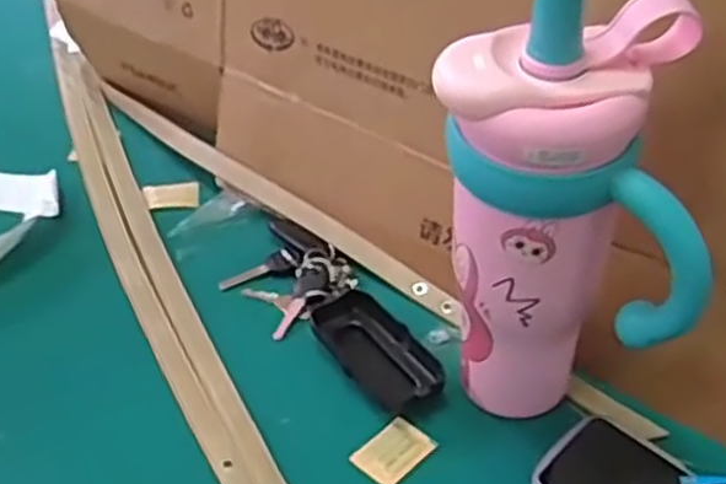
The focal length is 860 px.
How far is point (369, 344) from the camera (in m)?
0.604
